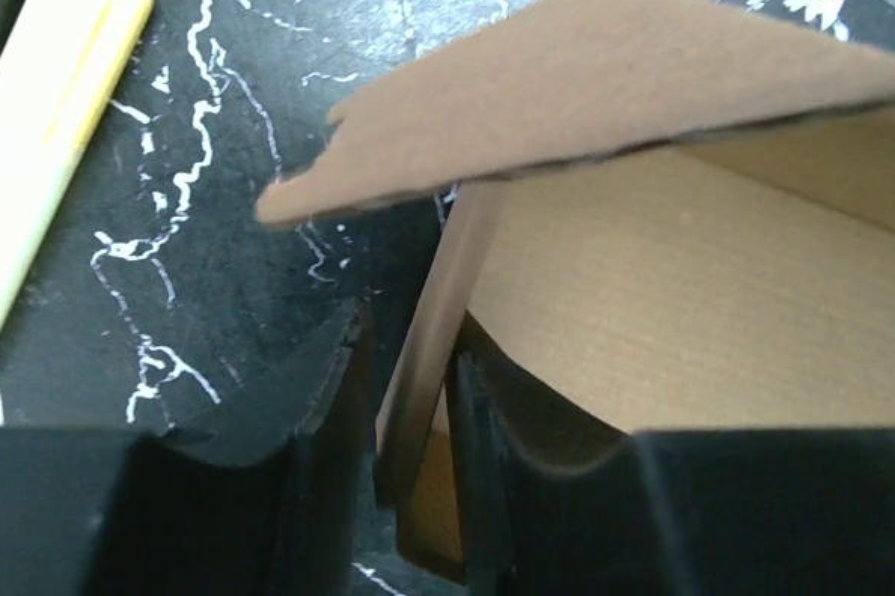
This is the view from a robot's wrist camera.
> Which half of the photo could be discarded by mistake without losing the pale yellow stick @ [14, 175], left or right?
Right.
> If the photo were flipped horizontally, which side would the box @ [722, 282] be on, left or right?
Left.
> Would you disagree or agree with calling it a mistake to say the pale yellow stick @ [14, 175] is right of the gripper from the camera's view?
Agree.
> If a grasp were aimed at the exact centre of this view, on which side of the gripper would the box @ [722, 282] be, right or left?
Right.
